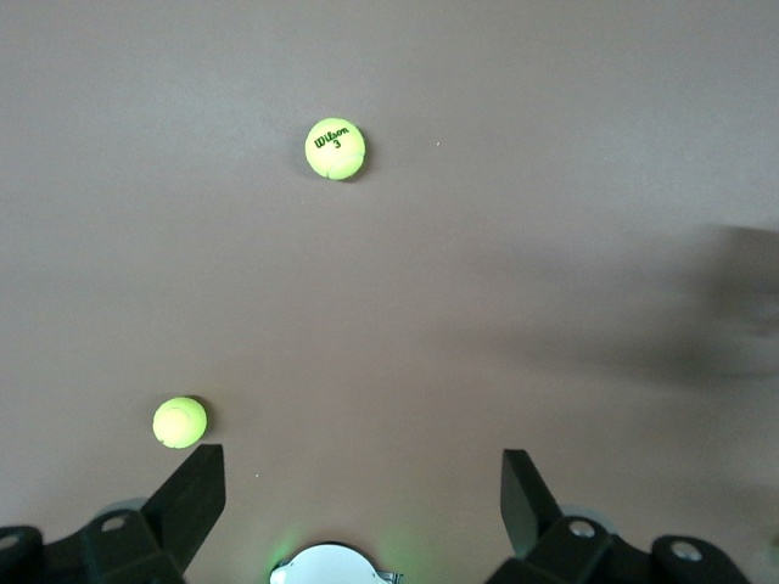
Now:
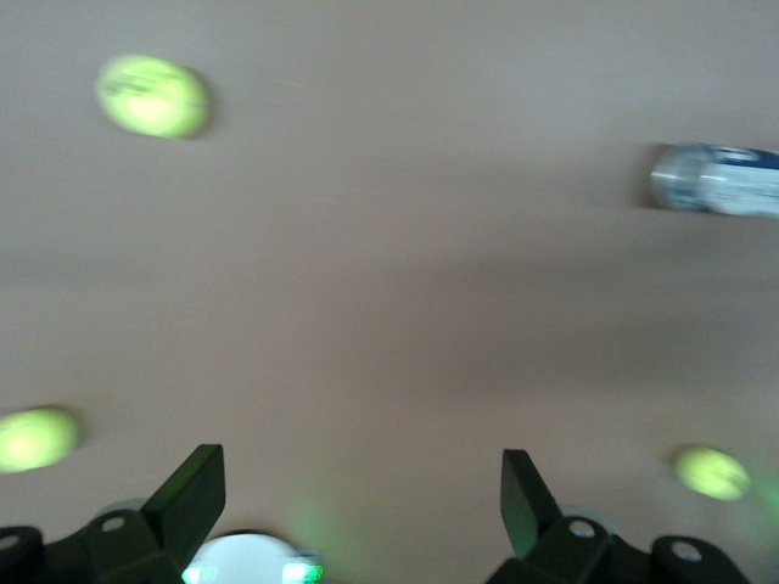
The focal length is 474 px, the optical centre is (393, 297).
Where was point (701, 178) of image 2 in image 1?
out of view
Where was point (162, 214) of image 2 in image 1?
[317, 241]
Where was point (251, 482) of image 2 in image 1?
[347, 493]
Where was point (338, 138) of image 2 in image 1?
[469, 190]
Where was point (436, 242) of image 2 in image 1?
[543, 286]
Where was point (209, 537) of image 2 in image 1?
[301, 542]
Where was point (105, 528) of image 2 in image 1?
on the gripper
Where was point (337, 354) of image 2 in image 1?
[443, 380]
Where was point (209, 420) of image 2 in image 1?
[322, 427]
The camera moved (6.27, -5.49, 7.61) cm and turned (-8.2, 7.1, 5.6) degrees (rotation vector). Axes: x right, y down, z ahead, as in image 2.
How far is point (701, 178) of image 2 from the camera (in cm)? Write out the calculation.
In image 1: out of view, so can't triangulate
Estimated depth ≈ 52.2 cm
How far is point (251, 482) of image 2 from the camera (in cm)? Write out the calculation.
In image 1: (347, 493)
Lens distortion: small
Corrected for the turn = (347, 493) rotated by (8.2, -7.1, -5.6) degrees = (306, 426)
Parallax in y = 426 - 482 = -56 px
Pixels from centre = 426 - 297 = 129 px
Depth = (focal length × move down - pixels from centre × move ahead) / parallax = (474 × (-5.49) - 129 × 7.61) / (-56) = (-2602.26 - 981.69) / (-56) = -3583.95 / (-56) = 64.0 cm
